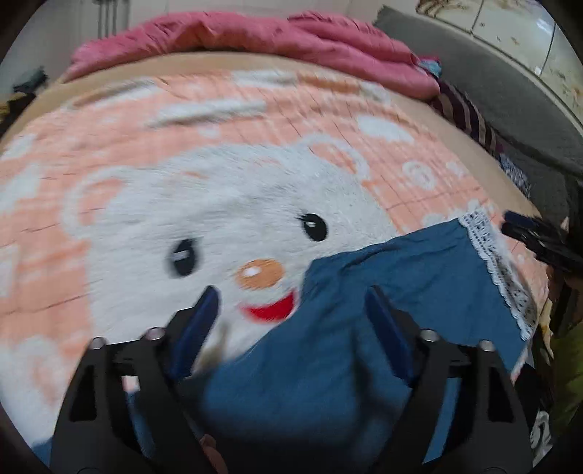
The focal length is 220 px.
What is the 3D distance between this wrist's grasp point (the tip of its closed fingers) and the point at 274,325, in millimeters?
33

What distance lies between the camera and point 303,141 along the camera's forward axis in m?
0.28

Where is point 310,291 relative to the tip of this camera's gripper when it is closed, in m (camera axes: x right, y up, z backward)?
(0.013, -0.005, -0.015)

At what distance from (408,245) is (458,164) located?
15.47 inches

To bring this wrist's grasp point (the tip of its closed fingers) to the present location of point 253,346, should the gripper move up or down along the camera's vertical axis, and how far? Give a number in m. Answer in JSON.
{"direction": "down", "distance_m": 0.032}

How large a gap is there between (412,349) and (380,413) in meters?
0.09

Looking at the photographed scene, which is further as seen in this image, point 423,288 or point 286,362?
point 423,288

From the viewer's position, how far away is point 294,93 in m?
0.36

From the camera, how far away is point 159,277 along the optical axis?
0.14m

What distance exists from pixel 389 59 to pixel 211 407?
118.1 cm

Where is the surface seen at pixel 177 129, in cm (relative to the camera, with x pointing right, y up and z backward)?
(-14.6, 13.2, -24.0)

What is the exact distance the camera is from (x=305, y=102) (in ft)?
1.10

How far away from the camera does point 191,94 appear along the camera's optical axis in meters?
0.30

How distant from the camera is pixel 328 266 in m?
0.16

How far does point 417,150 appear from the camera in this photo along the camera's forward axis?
363 mm

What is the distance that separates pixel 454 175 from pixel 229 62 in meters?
0.63

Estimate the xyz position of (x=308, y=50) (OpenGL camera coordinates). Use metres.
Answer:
(0.061, 0.657, -0.614)

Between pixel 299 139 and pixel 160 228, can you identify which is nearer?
pixel 160 228

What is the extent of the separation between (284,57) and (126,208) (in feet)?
2.56

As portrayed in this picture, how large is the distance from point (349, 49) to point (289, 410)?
1.00 meters

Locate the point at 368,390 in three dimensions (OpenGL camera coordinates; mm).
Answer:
(52, -105, -115)

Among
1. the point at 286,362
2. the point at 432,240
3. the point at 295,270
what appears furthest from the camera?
the point at 432,240

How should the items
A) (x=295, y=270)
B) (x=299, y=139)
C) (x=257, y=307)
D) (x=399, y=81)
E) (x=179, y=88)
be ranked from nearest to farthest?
(x=257, y=307) → (x=295, y=270) → (x=299, y=139) → (x=179, y=88) → (x=399, y=81)

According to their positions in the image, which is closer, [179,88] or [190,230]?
[190,230]

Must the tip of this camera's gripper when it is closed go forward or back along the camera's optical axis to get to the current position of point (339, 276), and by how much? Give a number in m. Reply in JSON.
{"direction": "forward", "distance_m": 0.026}

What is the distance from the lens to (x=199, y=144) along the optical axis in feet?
0.76

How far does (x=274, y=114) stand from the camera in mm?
301
